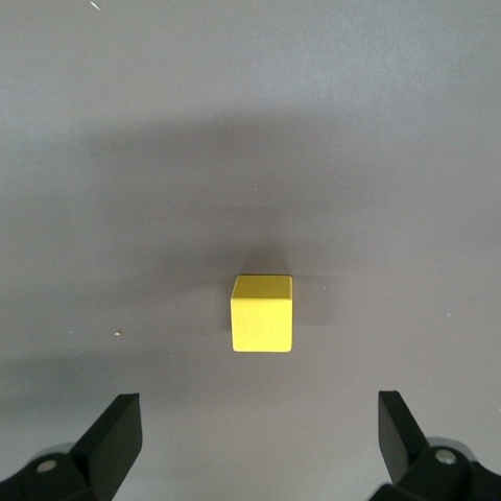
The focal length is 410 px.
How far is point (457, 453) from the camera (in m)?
0.10
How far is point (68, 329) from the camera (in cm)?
39.1
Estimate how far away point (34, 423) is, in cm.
43.4
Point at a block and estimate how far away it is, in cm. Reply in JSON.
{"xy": [263, 313], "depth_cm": 32.7}
